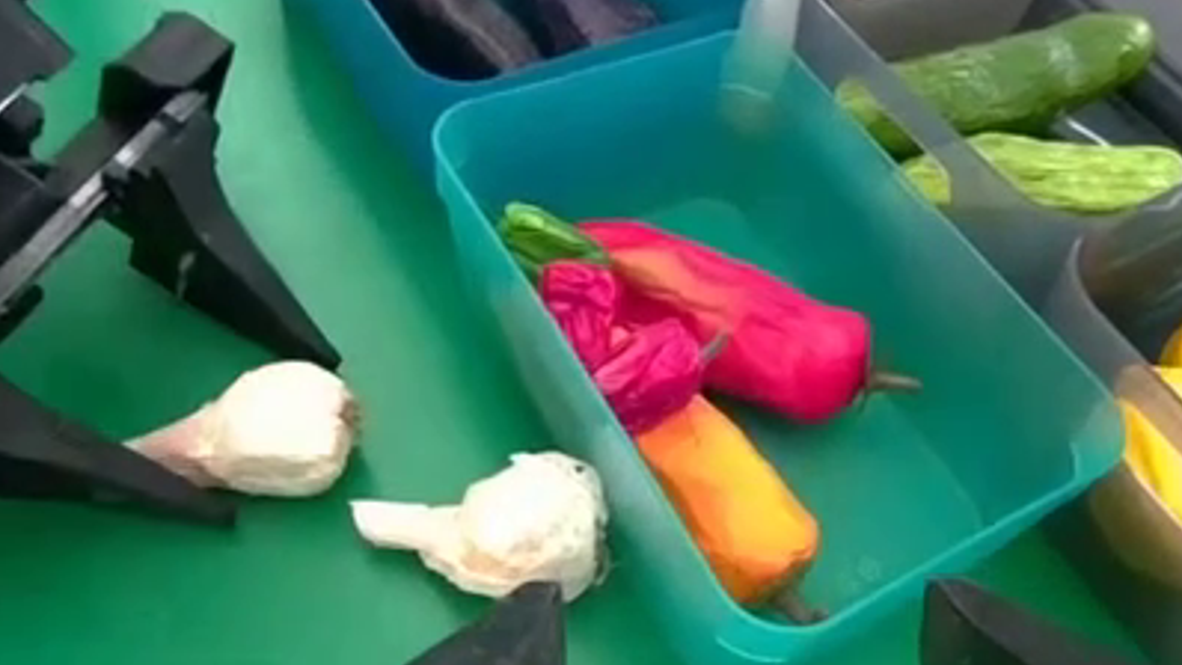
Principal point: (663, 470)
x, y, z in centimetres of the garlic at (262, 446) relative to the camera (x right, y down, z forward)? -10.9, -0.6, 26.5
